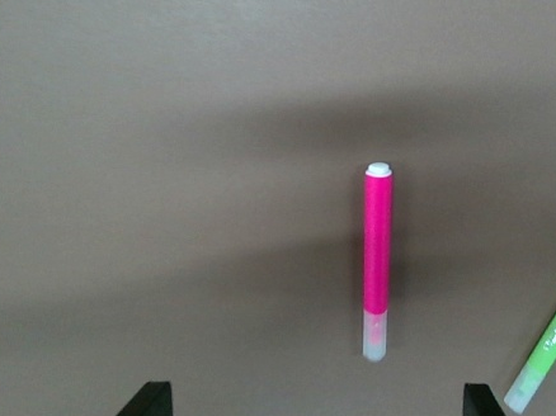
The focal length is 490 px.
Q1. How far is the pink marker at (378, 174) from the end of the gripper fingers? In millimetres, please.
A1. 152 mm.

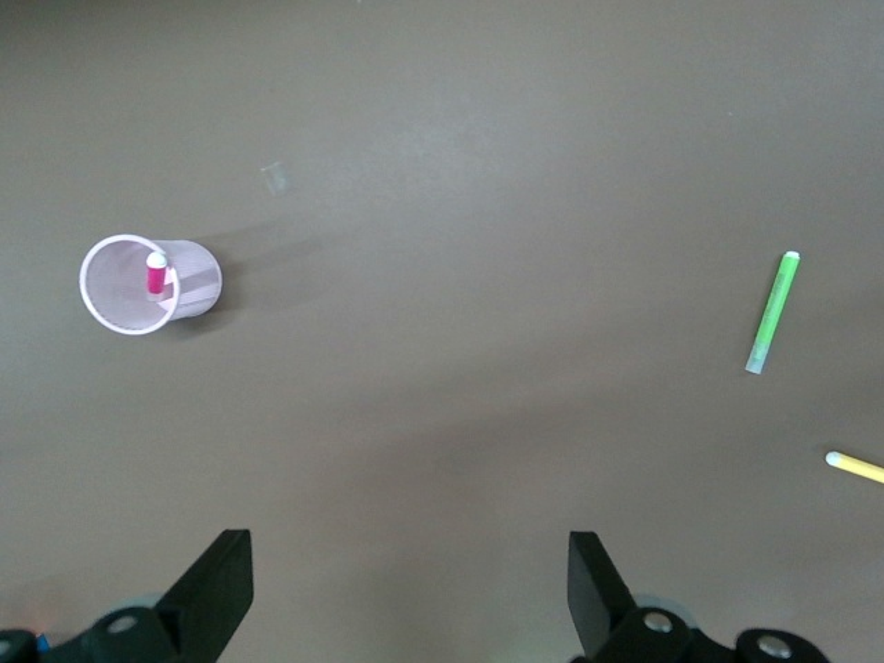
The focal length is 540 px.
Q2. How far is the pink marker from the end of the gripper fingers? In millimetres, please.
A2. 400 mm.

